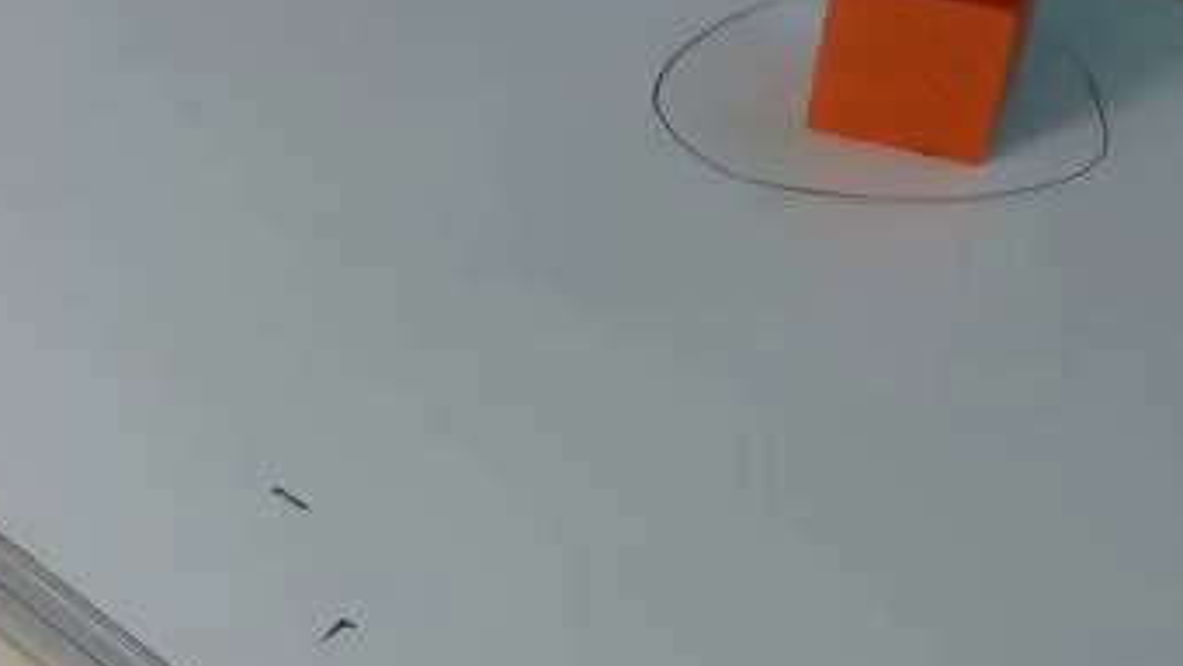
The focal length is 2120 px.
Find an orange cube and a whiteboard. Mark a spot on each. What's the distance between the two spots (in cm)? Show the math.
Orange cube: pixel (917, 67), depth ≈ 55.9 cm
Whiteboard: pixel (917, 636), depth ≈ 48.1 cm
Difference across the image ≈ 14.7 cm
Depth difference = 55.9 - 48.1 = 7.8 cm
Straight-line distance = √(difference across the image² + depth difference²) = √(14.7² + 7.8²) = 16.6 cm
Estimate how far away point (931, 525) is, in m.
0.501
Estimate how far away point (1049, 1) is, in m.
0.625
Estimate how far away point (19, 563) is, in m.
0.505
